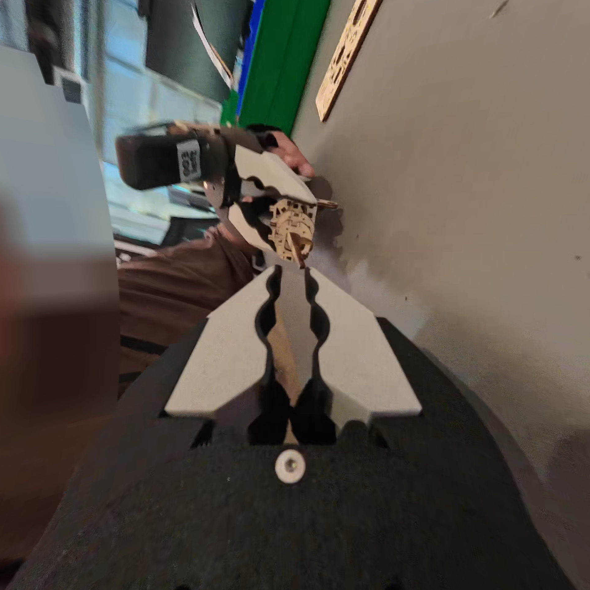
Operator: How far back from the spot at pixel (13, 497) is the spot at pixel (136, 305) along the optical axis? I need it in meters. Leave out the unit.
Robot: 0.203
Operator: How far back from the spot at pixel (398, 562) is the spot at pixel (11, 462) along the optical axis? I need it in meters. Leave out the unit.
Robot: 0.204
Operator: How far back from the spot at pixel (420, 415) is the spot at pixel (204, 198) along the optical axis? I need it in meters. Leave out the unit.
Robot: 1.892
Operator: Does the spot at pixel (52, 576) fall at a range of less than 0.02 m from the camera? (Y/N)
Robot: N
Operator: Quick check: how far is the spot at pixel (420, 415) from the spot at pixel (13, 497)? I need it in meters. Leave out the unit.
Robot: 0.373
Operator: Estimate how far the spot at pixel (52, 576) lies from the spot at pixel (204, 198) in the physical scene. I need it in meters. Leave out the unit.
Robot: 2.183
